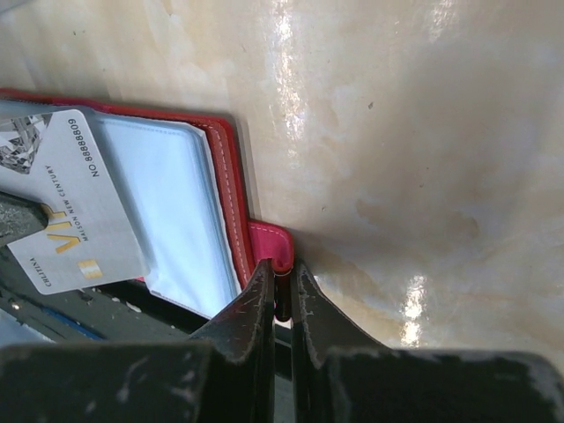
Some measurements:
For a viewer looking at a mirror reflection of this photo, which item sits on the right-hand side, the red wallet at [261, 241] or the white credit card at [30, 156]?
the white credit card
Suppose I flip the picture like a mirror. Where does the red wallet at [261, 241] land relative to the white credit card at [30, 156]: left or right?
left
